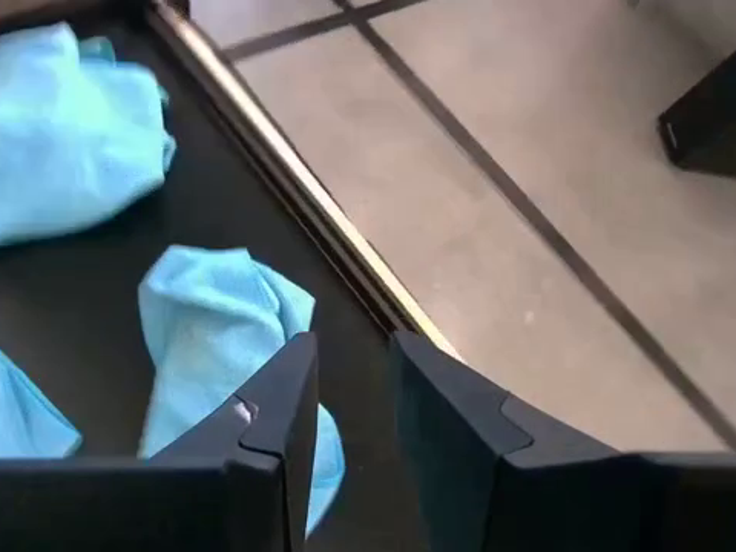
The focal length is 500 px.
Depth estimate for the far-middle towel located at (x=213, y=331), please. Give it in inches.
14.3in
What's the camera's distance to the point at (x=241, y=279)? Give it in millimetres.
380mm
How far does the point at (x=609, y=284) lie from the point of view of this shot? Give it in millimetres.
1691mm
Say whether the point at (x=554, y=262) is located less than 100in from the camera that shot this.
yes
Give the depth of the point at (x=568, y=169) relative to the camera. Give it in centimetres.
187.2cm
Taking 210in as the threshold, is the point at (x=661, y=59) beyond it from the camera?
no
